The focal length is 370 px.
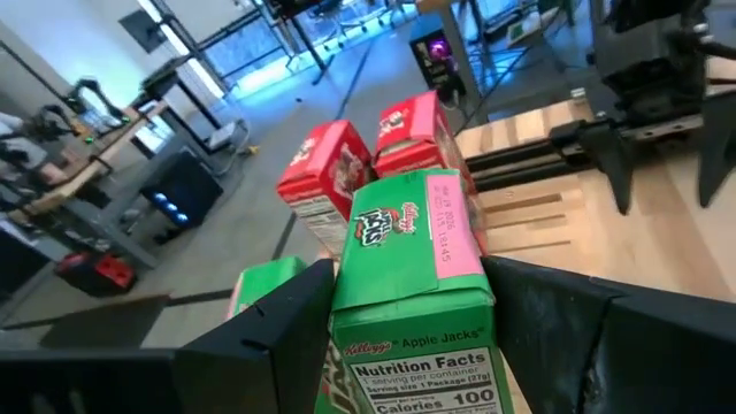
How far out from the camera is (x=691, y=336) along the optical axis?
4.1cm

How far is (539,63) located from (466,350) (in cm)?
257.6

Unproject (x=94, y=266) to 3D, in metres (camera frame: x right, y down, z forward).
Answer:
(-1.854, 0.368, 2.466)

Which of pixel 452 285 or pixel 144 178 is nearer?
pixel 452 285

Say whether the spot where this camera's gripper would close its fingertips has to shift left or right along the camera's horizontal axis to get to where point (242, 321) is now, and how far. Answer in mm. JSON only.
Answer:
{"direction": "left", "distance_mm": 34}

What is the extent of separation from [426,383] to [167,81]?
3.824 metres

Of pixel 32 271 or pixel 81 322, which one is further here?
pixel 32 271

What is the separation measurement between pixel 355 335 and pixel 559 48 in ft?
8.808

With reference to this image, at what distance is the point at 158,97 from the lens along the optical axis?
3098mm

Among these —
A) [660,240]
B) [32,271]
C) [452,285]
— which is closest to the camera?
[452,285]

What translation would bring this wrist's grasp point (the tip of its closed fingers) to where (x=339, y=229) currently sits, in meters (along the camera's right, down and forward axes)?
(-0.034, -0.005, 0.173)

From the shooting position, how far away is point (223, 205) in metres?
3.005

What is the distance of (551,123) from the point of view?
63.2 cm

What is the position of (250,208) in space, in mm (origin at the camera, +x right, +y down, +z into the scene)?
(-888, -18, 2717)

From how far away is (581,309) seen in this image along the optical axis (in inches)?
2.49

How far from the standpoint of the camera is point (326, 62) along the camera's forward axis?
172.25 inches

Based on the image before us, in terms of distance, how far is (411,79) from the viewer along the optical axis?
288.5 centimetres

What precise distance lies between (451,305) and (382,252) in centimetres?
2.6

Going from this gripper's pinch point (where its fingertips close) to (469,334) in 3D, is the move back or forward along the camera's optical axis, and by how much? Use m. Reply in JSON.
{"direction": "back", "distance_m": 0.024}

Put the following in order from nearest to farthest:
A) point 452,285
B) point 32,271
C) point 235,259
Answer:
point 452,285 < point 235,259 < point 32,271

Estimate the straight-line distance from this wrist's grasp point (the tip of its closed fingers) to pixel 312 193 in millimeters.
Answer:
166

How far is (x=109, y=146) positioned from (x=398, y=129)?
2.775 meters

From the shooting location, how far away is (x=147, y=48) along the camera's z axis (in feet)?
11.445

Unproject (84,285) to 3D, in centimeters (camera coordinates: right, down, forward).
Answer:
(-204.5, 53.1, 262.0)

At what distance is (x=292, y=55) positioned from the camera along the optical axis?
171.83 inches

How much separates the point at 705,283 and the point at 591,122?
0.198 meters

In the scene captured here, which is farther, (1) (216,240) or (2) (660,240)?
(1) (216,240)
